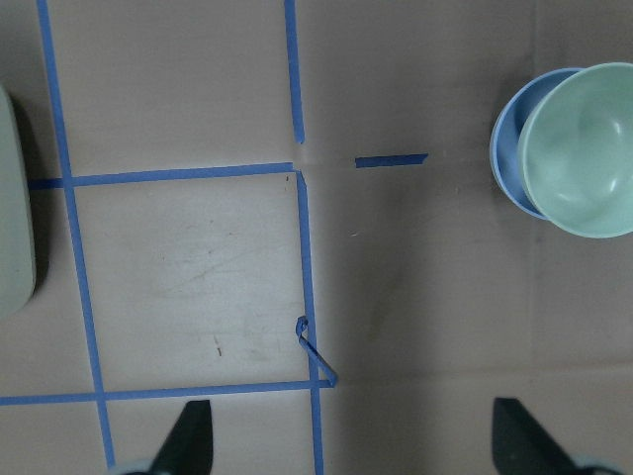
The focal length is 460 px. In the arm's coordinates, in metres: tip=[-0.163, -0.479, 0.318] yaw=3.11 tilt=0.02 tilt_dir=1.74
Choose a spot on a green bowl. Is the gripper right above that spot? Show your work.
Green bowl: at (577, 136)
Going straight down, the gripper lands at: (332, 255)
Error right in the image ≈ 0.238 m
Error up in the image ≈ 0.115 m
Image right, in the arm's axes = (cos(yaw), sin(yaw)) = (cos(3.11), sin(3.11)) = (-1.000, 0.032)
Image up, in the arm's axes = (-sin(yaw), cos(yaw)) = (-0.032, -1.000)
Move = error right × image right + error up × image up = 0.238 × (-1.000, 0.032) + 0.115 × (-0.032, -1.000) = (-0.242, -0.107) m
Target = tip + move = (-0.163, -0.479) + (-0.242, -0.107) = (-0.405, -0.586) m
Distance to move = √((-0.242)² + (-0.107)²) = 0.265 m
Lined up (within 0.02 m)? 0.265 ≥ 0.02, so no
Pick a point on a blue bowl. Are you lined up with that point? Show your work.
Blue bowl: at (510, 121)
Going straight down, the gripper lands at: (332, 255)
Error right in the image ≈ 0.162 m
Error up in the image ≈ 0.126 m
Image right, in the arm's axes = (cos(yaw), sin(yaw)) = (cos(3.11), sin(3.11)) = (-1.000, 0.032)
Image up, in the arm's axes = (-sin(yaw), cos(yaw)) = (-0.032, -1.000)
Move = error right × image right + error up × image up = 0.162 × (-1.000, 0.032) + 0.126 × (-0.032, -1.000) = (-0.166, -0.121) m
Target = tip + move = (-0.163, -0.479) + (-0.166, -0.121) = (-0.329, -0.600) m
Distance to move = √((-0.166)² + (-0.121)²) = 0.205 m
Lined up (within 0.02 m)? 0.205 ≥ 0.02, so no
